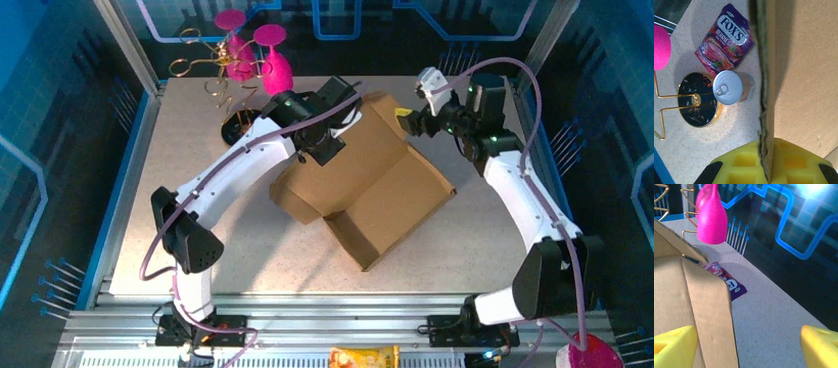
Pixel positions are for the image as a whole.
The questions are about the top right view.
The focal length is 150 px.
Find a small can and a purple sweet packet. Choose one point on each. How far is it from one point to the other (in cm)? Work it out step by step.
Small can: pixel (732, 88), depth: about 31.5 cm
Purple sweet packet: pixel (724, 38), depth: about 34.6 cm
Difference across the image: about 12.0 cm
Depth difference = 34.6 - 31.5 = 3.1 cm
Total distance = sqrt(difference across the image^2 + depth difference^2) = sqrt(12.0^2 + 3.1^2) = 12.4 cm
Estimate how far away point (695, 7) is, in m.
0.42
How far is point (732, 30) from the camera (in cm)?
34.3
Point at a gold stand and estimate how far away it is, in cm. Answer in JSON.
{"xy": [697, 99], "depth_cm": 40.5}
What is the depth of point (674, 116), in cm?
47.6
